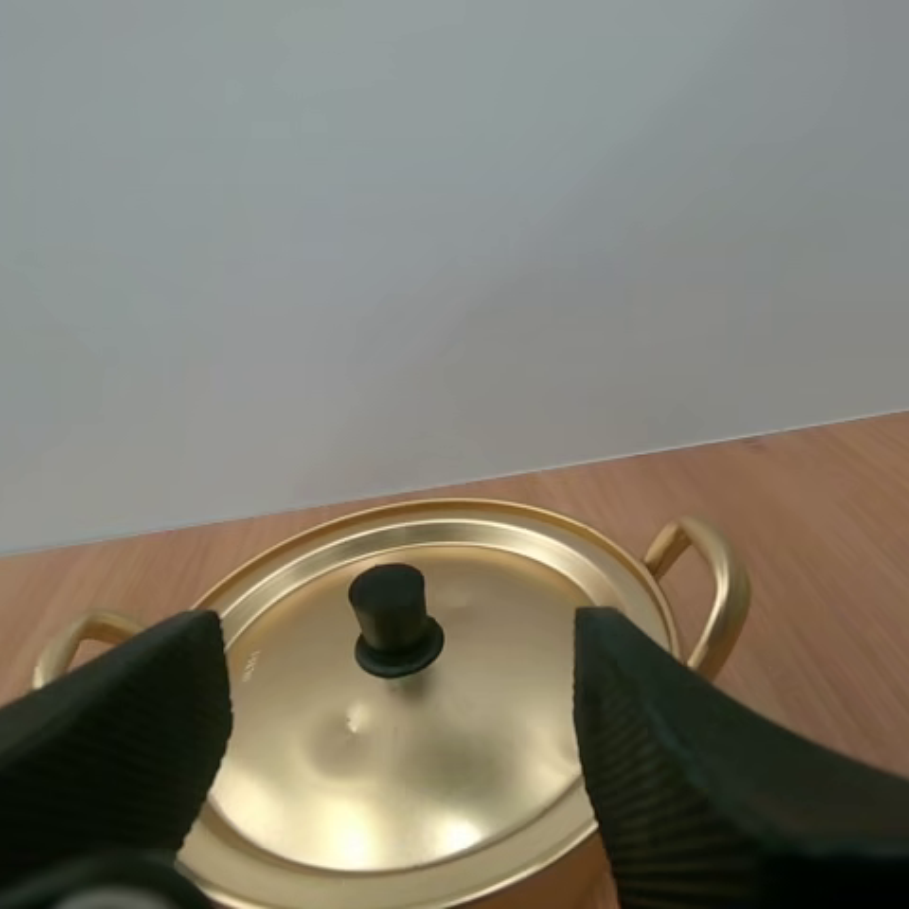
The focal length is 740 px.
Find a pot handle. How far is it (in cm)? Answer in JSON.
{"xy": [101, 625], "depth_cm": 23.4}
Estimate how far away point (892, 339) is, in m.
0.44
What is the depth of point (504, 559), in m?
0.27
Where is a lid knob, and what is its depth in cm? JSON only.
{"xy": [400, 639], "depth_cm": 21.3}
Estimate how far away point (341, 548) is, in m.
0.28
